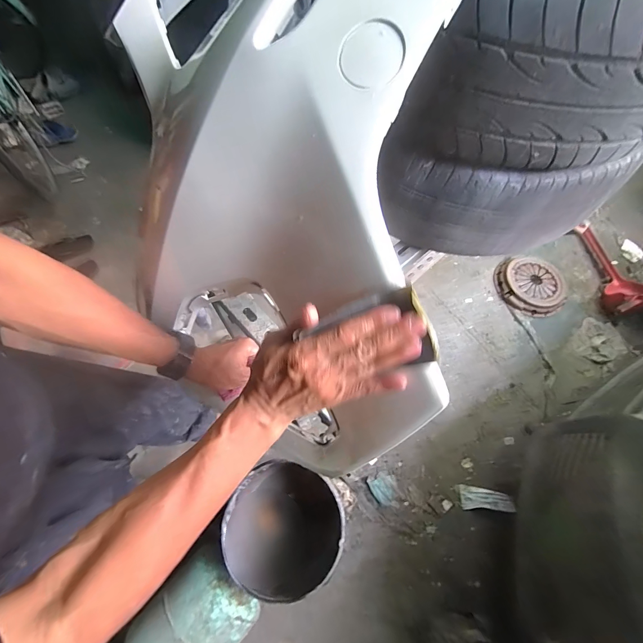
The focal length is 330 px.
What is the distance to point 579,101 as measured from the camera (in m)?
0.323

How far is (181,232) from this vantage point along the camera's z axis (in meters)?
0.355

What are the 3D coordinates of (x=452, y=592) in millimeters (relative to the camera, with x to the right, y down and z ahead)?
(397, 817, 1005)

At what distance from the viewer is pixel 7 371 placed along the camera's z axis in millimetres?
334

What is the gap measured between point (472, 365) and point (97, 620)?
130.2 centimetres

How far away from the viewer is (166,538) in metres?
0.278

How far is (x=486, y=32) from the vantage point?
0.299 meters

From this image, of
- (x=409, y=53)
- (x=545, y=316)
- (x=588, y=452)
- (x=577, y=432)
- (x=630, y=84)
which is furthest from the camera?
(x=545, y=316)

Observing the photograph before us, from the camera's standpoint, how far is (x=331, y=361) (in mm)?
284

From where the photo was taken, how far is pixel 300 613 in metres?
0.996

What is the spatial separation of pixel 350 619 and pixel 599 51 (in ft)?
4.399

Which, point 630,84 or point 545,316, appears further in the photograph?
point 545,316

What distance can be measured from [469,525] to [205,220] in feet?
3.987

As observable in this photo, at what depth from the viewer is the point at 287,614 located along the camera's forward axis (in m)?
1.002

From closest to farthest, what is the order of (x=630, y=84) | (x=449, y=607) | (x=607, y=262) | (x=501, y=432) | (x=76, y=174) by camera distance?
(x=630, y=84) → (x=449, y=607) → (x=501, y=432) → (x=607, y=262) → (x=76, y=174)

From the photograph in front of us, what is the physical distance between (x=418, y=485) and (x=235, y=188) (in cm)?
114.1

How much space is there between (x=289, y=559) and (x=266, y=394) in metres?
0.867

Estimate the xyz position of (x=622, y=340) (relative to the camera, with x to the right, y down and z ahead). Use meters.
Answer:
(1.215, 0.076, 1.344)

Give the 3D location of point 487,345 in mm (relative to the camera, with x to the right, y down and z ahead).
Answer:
(664, 95, 1327)

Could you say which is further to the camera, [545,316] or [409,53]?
[545,316]

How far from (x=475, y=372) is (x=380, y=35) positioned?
1.244m

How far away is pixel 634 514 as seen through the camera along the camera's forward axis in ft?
2.050

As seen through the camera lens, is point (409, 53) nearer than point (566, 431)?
Yes
